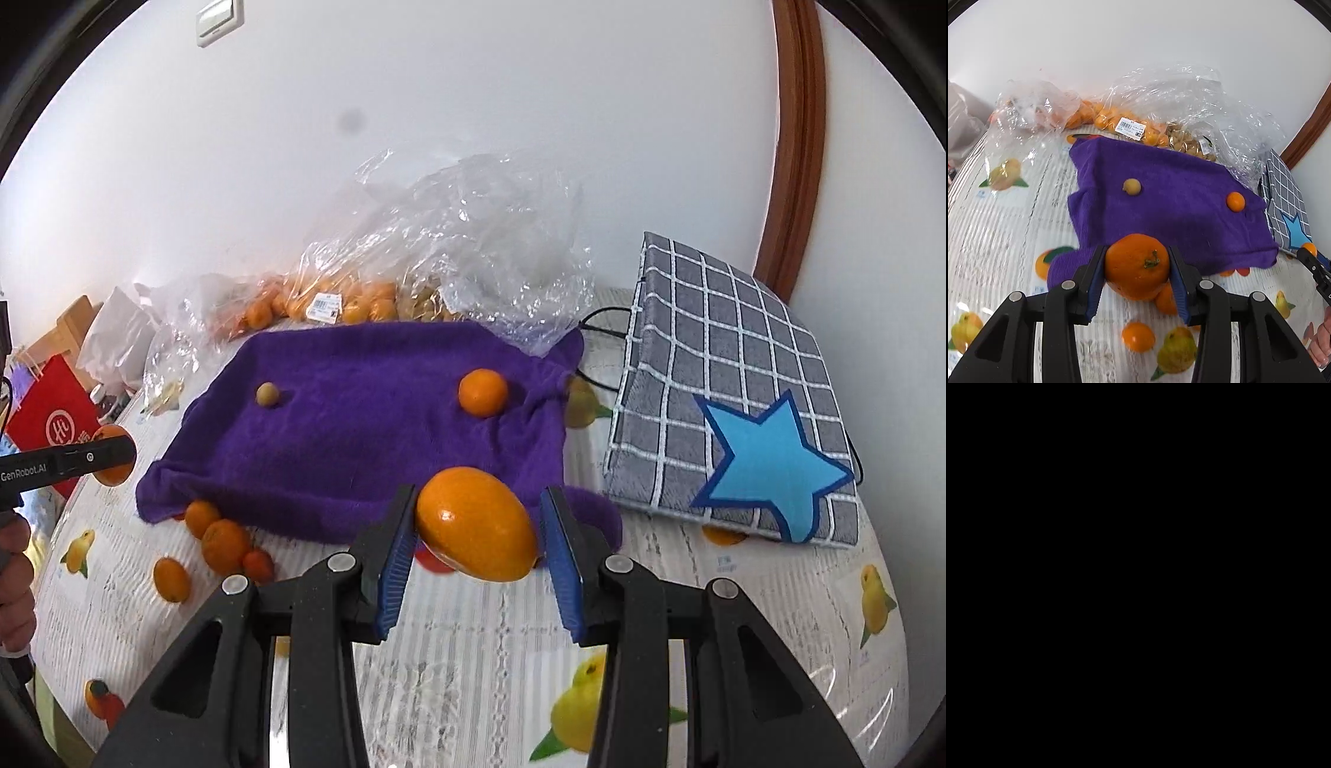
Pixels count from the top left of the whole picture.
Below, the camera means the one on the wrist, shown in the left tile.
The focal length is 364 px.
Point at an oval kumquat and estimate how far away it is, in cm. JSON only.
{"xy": [476, 523], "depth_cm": 10.0}
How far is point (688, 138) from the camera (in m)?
0.323
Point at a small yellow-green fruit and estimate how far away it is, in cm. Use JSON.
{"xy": [268, 393], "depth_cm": 30.7}
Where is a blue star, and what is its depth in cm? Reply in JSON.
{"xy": [774, 465], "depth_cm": 21.0}
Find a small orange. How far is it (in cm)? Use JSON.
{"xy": [483, 392], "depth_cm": 28.2}
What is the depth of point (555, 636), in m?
0.170
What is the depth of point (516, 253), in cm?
32.6
